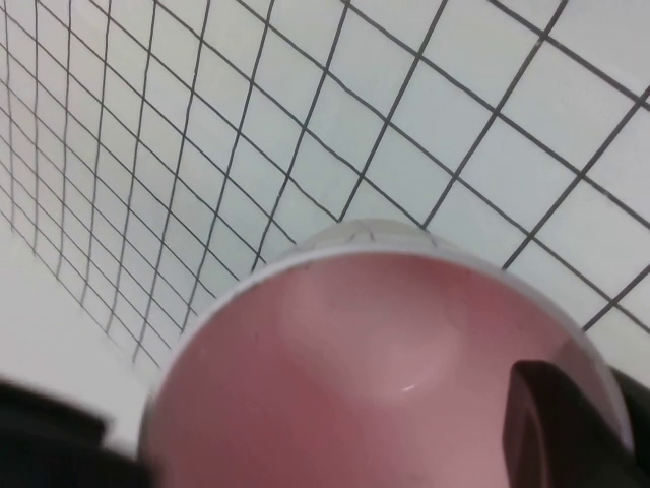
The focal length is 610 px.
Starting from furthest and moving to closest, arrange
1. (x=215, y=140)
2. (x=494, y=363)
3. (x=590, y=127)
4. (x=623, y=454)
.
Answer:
(x=215, y=140) → (x=590, y=127) → (x=494, y=363) → (x=623, y=454)

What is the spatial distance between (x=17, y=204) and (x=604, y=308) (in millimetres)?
634

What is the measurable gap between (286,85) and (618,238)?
0.238m

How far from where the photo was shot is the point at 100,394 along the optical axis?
0.573 m

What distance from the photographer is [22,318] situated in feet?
1.996

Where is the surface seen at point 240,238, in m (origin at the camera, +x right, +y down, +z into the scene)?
(-0.069, -0.016, 0.521)

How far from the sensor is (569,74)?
29.8 centimetres

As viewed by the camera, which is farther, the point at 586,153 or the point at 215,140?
the point at 215,140

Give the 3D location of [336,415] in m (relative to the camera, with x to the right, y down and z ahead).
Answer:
(0.003, 0.031, 0.123)

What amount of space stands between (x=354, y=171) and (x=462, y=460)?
31.3cm

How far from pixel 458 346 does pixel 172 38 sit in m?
0.444

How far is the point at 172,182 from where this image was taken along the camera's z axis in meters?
0.559

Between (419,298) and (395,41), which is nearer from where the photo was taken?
(419,298)

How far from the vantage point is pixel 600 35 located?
0.282 meters

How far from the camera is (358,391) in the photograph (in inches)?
4.96

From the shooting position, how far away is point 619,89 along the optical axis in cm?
28.4

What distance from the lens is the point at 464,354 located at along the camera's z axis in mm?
122

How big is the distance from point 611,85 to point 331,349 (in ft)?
0.755

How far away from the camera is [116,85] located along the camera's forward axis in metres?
0.569

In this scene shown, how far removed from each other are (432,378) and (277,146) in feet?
1.162

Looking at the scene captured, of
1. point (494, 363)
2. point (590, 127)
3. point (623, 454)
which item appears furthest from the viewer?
point (590, 127)

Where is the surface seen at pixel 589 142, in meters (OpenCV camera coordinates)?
(0.130, -0.056, 0.303)
